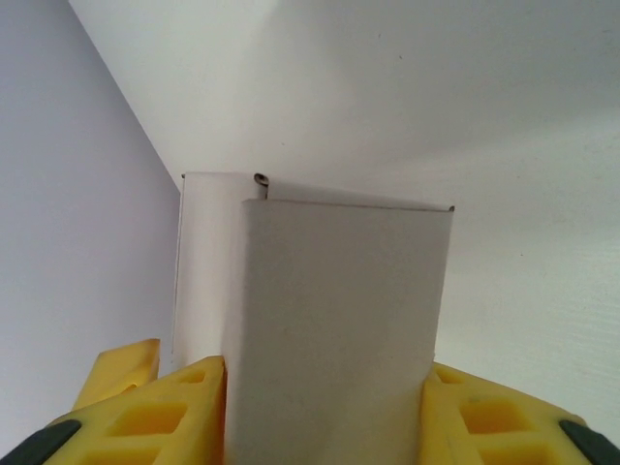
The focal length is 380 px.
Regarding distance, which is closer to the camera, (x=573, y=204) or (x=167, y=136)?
(x=573, y=204)

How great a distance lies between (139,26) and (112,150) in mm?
356

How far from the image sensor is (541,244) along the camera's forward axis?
16.1 cm

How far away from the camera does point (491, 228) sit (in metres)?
0.18

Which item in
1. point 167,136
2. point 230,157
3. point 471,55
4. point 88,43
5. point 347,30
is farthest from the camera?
point 88,43

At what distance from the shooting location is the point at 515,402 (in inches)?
2.76

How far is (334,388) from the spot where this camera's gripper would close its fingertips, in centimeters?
2.1

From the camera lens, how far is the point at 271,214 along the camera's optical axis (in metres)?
0.07

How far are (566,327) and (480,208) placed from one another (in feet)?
0.23

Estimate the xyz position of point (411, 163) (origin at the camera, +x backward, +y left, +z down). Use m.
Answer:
(-0.196, -0.051, -0.036)

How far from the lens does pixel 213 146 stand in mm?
434

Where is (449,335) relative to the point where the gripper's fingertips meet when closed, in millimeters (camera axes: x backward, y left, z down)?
(-166, -94, 36)

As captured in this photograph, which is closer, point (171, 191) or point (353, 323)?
point (353, 323)

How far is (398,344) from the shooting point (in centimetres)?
7.6

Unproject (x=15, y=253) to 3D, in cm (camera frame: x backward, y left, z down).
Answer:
(-64.4, 51.0, 3.7)

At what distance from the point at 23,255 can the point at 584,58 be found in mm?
797

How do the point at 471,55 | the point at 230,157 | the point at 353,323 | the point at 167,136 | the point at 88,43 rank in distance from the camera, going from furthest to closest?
the point at 88,43 > the point at 167,136 > the point at 230,157 > the point at 471,55 > the point at 353,323

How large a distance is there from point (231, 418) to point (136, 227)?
73.2cm

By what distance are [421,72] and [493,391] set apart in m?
0.13

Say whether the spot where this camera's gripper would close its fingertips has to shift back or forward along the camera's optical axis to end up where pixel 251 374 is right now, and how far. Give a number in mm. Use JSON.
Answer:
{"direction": "back", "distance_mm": 24}

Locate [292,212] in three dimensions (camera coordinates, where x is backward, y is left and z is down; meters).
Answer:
(-0.067, 0.003, -0.003)

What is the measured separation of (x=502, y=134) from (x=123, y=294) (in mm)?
732

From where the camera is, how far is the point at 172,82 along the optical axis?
42.5 cm

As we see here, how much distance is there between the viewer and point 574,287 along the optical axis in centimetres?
15.9

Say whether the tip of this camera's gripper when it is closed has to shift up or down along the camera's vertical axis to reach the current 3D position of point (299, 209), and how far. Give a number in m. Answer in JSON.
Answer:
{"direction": "up", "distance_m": 0.040}

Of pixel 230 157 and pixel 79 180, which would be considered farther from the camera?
pixel 79 180

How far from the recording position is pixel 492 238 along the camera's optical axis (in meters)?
0.18
